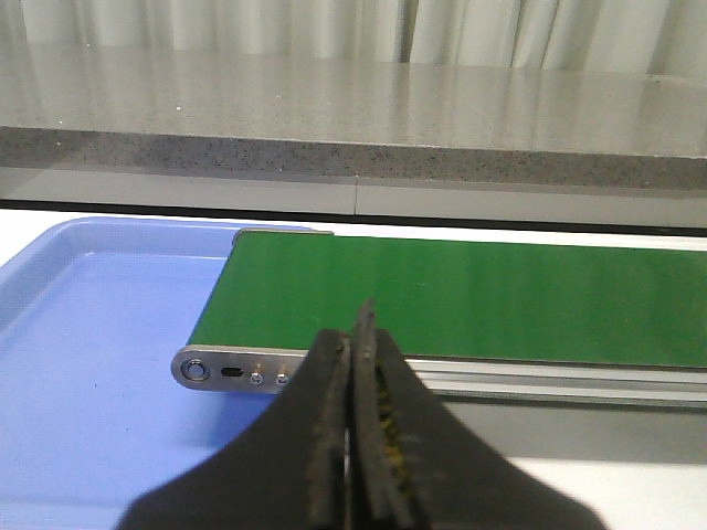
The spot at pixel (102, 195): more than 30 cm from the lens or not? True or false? true
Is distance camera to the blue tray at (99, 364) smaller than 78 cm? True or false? true
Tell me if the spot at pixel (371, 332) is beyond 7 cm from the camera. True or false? true
